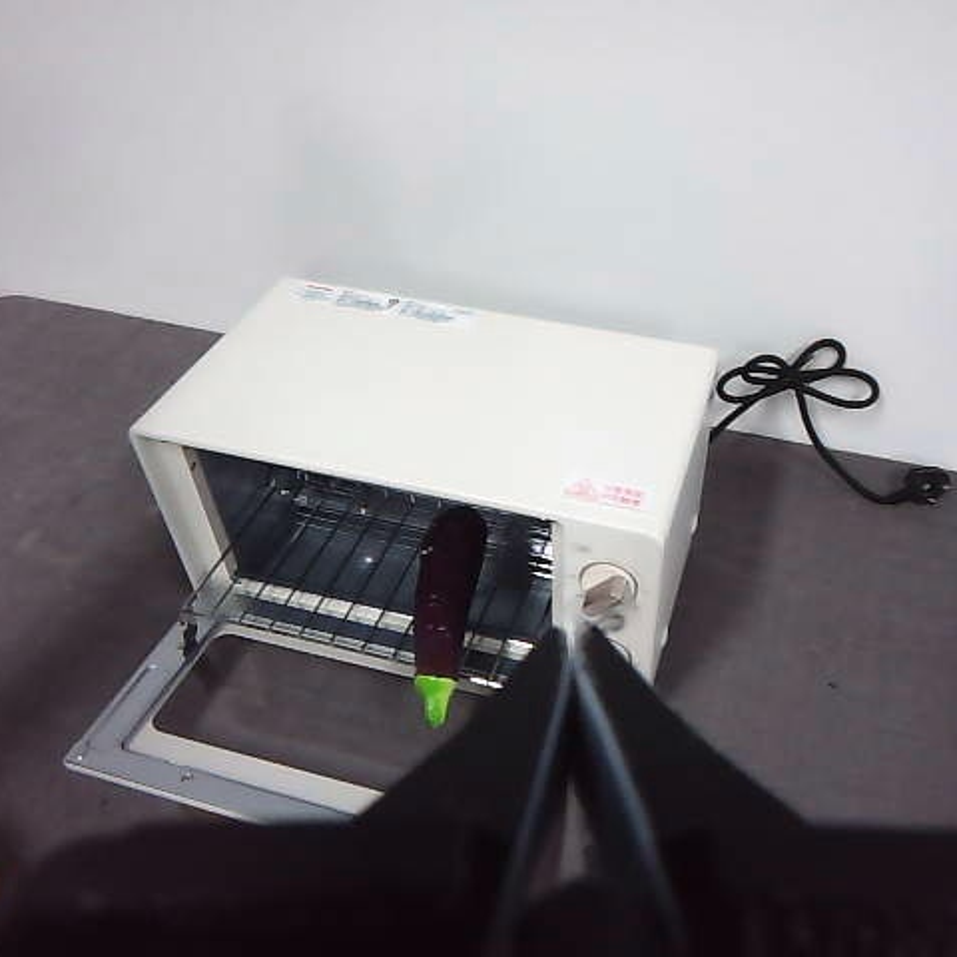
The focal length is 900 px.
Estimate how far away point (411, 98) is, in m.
0.802
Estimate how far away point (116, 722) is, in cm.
60.9
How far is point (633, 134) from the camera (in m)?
0.767
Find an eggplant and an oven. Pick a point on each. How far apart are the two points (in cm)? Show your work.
Eggplant: pixel (449, 577), depth ≈ 61.4 cm
Oven: pixel (463, 379), depth ≈ 64.1 cm
Gap in the image plane ≈ 13.8 cm
Depth gap = 64.1 − 61.4 = 2.7 cm
Distance = √(gap in the image plane² + depth gap²) = √(13.8² + 2.7²) = 14.1 cm
